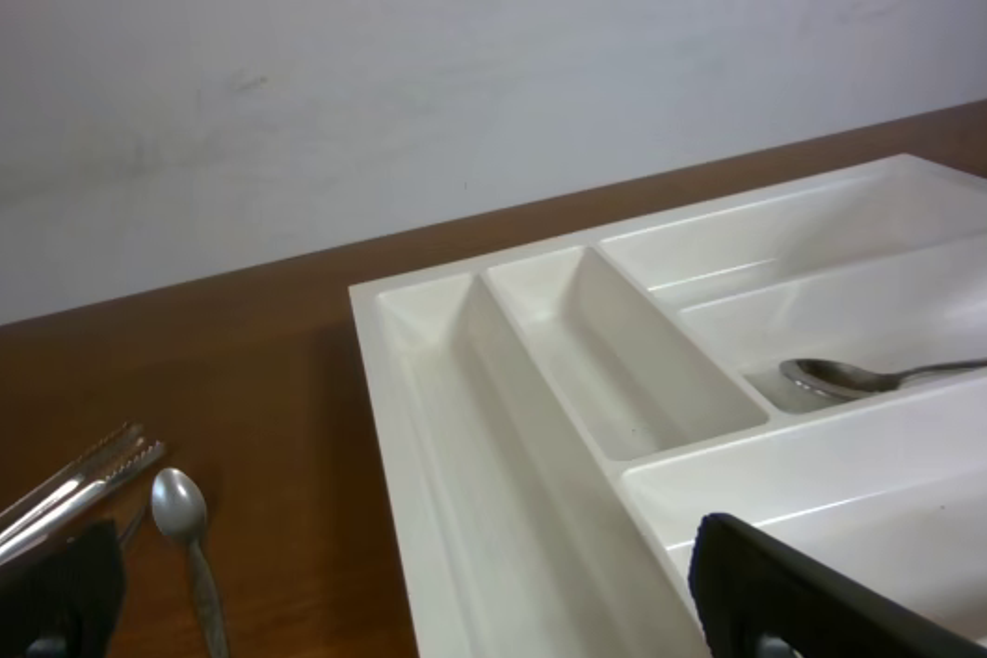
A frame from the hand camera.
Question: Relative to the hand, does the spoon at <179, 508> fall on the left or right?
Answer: Left, as far as I can tell.

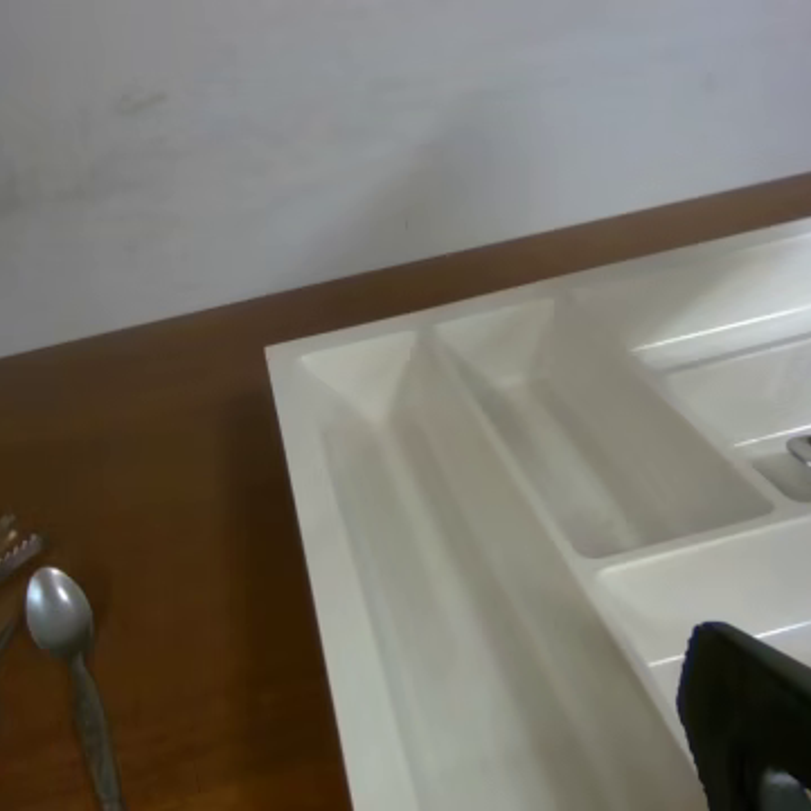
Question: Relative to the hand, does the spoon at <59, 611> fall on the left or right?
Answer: Left, as far as I can tell.

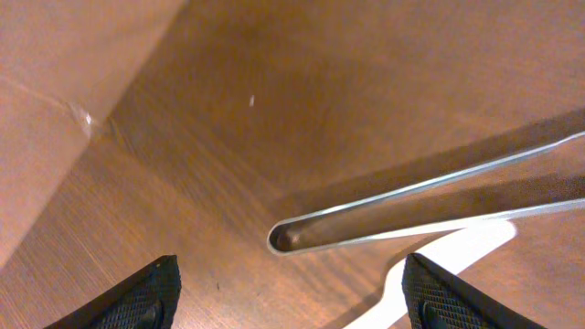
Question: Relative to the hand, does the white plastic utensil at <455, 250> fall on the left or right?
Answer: Right, as far as I can tell.

